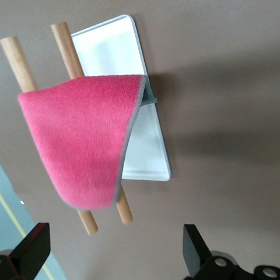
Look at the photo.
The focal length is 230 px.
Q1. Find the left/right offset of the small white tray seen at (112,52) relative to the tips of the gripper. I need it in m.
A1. Around 0.016 m to the left.

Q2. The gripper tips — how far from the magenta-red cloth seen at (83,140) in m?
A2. Looks like 0.106 m.

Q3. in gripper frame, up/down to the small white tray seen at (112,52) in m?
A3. It's 0.171 m up.

